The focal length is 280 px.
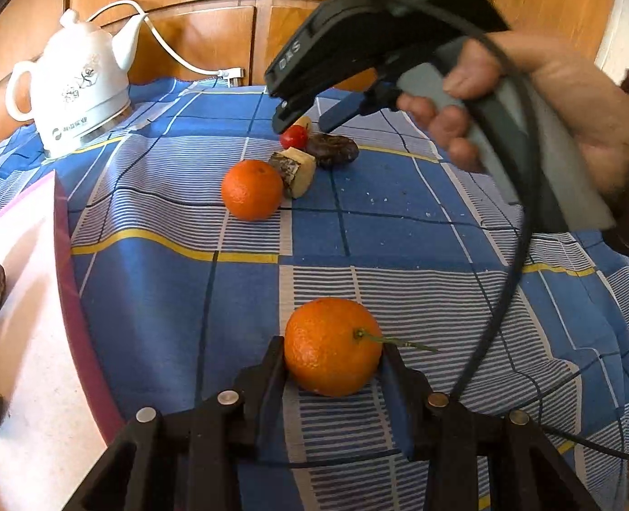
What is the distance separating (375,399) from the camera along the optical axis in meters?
0.107

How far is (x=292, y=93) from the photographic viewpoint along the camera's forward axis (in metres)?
0.148

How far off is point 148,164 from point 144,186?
38mm

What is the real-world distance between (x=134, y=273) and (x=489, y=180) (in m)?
0.353

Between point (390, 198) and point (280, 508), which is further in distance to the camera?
point (390, 198)

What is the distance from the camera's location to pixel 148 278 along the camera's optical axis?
11.8 centimetres

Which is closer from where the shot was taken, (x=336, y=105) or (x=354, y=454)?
(x=354, y=454)

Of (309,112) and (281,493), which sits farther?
(309,112)

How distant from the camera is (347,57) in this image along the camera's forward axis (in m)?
0.112

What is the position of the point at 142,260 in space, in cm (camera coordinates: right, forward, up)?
(-8.8, 12.3, -0.1)

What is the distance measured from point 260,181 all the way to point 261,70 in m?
0.364

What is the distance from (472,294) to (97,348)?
0.713 ft

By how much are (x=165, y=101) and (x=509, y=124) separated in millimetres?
417

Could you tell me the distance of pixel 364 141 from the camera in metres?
0.276

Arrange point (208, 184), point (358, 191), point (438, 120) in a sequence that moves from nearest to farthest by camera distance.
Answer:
point (438, 120)
point (208, 184)
point (358, 191)

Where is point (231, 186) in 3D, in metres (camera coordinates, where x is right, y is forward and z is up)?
(-0.048, 0.153, 0.040)

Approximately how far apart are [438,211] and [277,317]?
6.34 inches

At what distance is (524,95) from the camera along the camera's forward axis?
0.072m

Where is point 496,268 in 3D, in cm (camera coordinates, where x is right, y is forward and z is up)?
(13.6, 17.8, -0.8)

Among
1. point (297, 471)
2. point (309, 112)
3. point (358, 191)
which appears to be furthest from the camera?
point (309, 112)

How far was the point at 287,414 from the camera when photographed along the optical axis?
0.324 feet

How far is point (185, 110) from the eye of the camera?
27.8 cm

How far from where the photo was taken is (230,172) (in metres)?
0.156
